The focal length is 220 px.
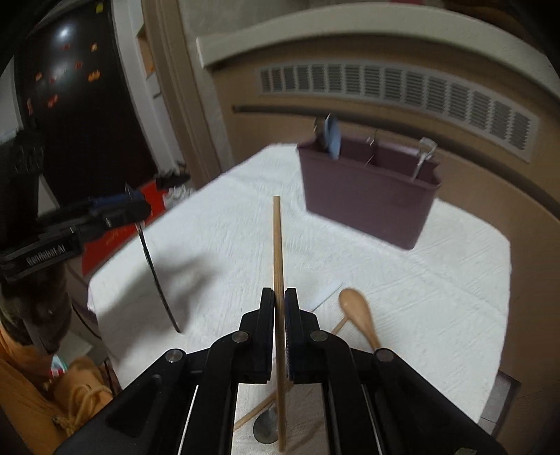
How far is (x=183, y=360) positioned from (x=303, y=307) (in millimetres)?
176

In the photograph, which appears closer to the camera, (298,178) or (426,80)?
(426,80)

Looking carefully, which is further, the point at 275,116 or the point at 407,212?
the point at 275,116

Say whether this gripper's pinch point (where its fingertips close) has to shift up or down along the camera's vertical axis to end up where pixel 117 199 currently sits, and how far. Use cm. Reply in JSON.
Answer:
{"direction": "up", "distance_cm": 6.5}

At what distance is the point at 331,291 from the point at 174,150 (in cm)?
192.6

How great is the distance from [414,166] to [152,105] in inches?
77.82

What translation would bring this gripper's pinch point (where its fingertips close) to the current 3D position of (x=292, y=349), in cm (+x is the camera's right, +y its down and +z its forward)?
(0.4, 0.4, -5.8)

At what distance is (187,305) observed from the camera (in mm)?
242

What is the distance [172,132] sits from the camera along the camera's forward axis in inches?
58.77

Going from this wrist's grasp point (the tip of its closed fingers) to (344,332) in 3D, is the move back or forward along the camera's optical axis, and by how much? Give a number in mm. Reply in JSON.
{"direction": "forward", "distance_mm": 65}

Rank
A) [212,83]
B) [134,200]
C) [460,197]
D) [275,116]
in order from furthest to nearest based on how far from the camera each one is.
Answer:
[212,83]
[275,116]
[460,197]
[134,200]

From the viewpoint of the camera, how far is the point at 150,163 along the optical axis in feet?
5.497

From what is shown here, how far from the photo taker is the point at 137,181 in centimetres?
166.1

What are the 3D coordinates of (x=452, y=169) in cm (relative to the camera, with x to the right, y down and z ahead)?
(28.8, -11.4, 25.9)

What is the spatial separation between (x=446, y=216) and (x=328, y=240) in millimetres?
213

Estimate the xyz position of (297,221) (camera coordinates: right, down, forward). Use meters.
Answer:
(0.027, -0.024, 0.321)

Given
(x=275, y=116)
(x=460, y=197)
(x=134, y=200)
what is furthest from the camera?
(x=275, y=116)

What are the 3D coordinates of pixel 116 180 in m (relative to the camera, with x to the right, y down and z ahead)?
(-1.485, -0.524, 1.510)

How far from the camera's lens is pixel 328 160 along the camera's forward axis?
241mm

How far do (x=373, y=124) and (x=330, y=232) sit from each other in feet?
0.750

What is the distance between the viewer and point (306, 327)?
0.084 metres

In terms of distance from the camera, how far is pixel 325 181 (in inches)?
10.53

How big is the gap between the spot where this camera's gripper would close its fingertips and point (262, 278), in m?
0.131

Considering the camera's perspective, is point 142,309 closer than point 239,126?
Yes

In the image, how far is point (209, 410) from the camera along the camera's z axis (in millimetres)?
42

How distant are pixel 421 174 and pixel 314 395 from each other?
0.286m

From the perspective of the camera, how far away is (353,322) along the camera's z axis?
20.0cm
